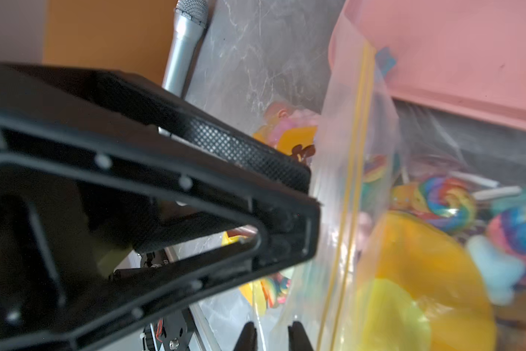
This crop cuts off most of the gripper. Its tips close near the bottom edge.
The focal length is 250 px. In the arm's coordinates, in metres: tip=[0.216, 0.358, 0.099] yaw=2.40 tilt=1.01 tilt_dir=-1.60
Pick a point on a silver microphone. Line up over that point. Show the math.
Silver microphone: at (192, 6)
Spot straight below the gripper: (374, 307)
Error right in the picture ≈ -0.217 m
Error up in the picture ≈ 0.354 m
Picture right, in the arm's axes = (cos(yaw), sin(yaw)) = (cos(2.40), sin(2.40)) = (-0.737, 0.675)
Picture up, in the arm's axes = (-sin(yaw), cos(yaw)) = (-0.675, -0.737)
Move = error right × picture right + error up × picture up = -0.217 × (-0.737, 0.675) + 0.354 × (-0.675, -0.737) = (-0.079, -0.407) m
New position = tip + move = (0.216, 0.358) + (-0.079, -0.407) = (0.137, -0.049) m
Distance to move = √((-0.079)² + (-0.407)²) = 0.415 m
Lined up before moving (within 0.02 m)? 0.415 ≥ 0.02, so no
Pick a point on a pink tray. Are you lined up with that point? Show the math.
Pink tray: at (466, 30)
Spot straight below the gripper: (374, 307)
Error right in the picture ≈ 0.066 m
Error up in the picture ≈ 0.140 m
Picture right, in the arm's axes = (cos(yaw), sin(yaw)) = (cos(2.40), sin(2.40)) = (-0.737, 0.675)
Picture up, in the arm's axes = (-sin(yaw), cos(yaw)) = (-0.675, -0.737)
Move = error right × picture right + error up × picture up = 0.066 × (-0.737, 0.675) + 0.140 × (-0.675, -0.737) = (-0.143, -0.059) m
New position = tip + move = (0.216, 0.358) + (-0.143, -0.059) = (0.073, 0.299) m
Distance to move = √((-0.143)² + (-0.059)²) = 0.155 m
Lined up (within 0.02 m)? 0.155 ≥ 0.02, so no
